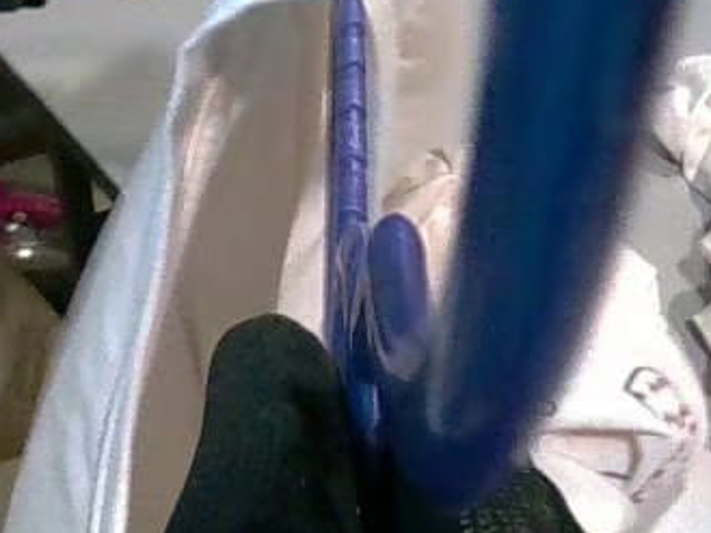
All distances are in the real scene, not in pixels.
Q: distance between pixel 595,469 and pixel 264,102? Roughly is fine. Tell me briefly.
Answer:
Estimated: 18 centimeters.
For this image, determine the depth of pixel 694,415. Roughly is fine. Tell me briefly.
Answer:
Approximately 30 centimeters.
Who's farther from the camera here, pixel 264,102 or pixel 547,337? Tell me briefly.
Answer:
That's pixel 264,102.
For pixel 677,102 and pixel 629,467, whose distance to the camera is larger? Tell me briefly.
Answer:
Pixel 677,102 is further.
